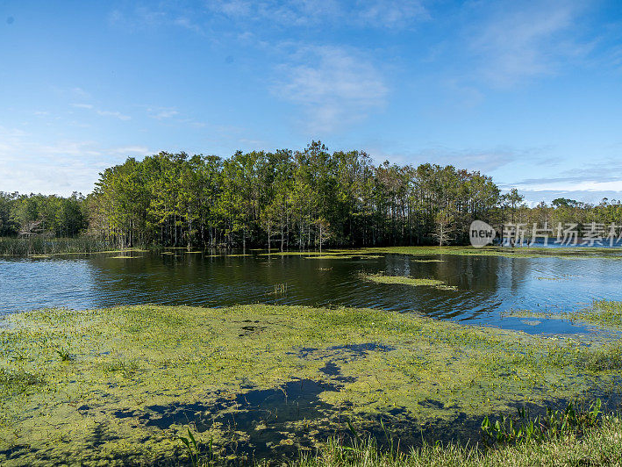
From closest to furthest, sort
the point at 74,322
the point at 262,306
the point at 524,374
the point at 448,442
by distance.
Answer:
the point at 448,442, the point at 524,374, the point at 74,322, the point at 262,306

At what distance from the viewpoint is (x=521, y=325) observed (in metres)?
19.0

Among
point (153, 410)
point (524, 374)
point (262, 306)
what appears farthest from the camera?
point (262, 306)

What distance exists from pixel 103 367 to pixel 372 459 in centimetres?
1009

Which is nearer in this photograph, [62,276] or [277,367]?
[277,367]

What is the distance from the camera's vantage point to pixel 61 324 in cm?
1806

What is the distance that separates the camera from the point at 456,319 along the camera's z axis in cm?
2026

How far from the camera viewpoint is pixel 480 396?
410 inches

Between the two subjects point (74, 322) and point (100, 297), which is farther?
point (100, 297)

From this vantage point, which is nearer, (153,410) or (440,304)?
(153,410)

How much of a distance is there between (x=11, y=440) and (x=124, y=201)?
262ft

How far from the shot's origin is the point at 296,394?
10633 mm

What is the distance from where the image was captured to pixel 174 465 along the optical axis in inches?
291

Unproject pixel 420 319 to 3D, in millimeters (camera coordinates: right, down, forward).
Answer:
(6131, 4843, 19599)

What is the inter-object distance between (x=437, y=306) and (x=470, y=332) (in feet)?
19.8

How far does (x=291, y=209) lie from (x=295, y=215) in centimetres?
159

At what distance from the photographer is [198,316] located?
19912 mm

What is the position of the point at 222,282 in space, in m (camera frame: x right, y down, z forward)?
(-8.25, 4.56, 32.77)

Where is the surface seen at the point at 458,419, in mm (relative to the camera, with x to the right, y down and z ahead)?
(3857, 4861, 9168)

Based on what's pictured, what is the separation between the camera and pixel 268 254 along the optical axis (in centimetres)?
6580

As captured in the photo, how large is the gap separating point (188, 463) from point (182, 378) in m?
4.30

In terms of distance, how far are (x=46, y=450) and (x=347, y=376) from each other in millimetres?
8135

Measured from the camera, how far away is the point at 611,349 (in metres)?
14.5
